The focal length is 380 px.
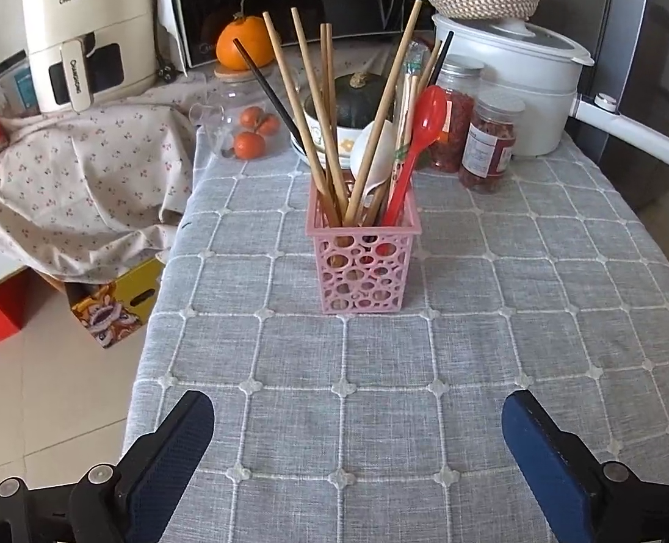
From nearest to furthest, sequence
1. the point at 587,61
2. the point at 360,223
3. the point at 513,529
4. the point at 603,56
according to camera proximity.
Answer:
the point at 513,529
the point at 360,223
the point at 587,61
the point at 603,56

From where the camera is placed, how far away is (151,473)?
6.9 cm

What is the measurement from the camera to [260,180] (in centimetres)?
46.3

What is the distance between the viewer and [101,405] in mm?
589

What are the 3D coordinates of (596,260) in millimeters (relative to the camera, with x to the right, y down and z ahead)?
(297, -16, 353)

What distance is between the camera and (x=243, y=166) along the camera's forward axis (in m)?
0.487

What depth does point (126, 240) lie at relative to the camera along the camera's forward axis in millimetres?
603

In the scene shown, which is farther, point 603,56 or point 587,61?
point 603,56

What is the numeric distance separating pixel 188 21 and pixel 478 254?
51.3 cm

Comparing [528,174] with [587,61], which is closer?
[587,61]

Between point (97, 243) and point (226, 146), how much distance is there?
0.307 meters

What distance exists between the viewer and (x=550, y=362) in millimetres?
276

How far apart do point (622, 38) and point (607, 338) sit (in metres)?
0.534

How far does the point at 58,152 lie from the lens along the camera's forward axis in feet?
1.506

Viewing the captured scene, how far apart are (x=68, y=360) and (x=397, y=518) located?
77.1 centimetres

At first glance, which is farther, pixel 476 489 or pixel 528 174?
pixel 528 174

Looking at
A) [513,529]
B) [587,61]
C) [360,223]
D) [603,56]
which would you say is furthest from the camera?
[603,56]

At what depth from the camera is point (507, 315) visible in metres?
0.312

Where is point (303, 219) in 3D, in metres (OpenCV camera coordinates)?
(-0.034, -0.057, 0.407)

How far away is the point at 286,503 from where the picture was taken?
21.5cm

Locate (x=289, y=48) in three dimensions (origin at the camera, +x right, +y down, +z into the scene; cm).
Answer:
(-8.1, -37.8, 55.3)

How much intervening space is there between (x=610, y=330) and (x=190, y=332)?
1.302ft

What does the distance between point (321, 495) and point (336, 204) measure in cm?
21.4
